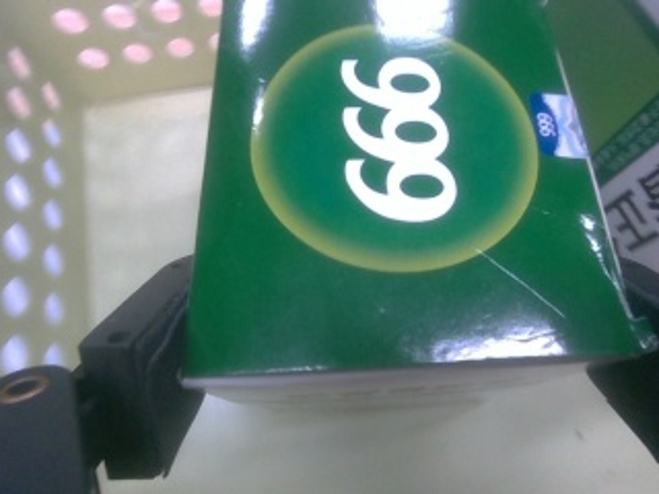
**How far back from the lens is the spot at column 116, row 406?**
2.6 in

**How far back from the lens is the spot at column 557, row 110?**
3.1 in

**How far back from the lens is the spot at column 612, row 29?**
3.7 in

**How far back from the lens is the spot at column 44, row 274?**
5.2 in

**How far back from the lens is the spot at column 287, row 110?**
3.1 in

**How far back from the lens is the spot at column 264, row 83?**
3.2 in

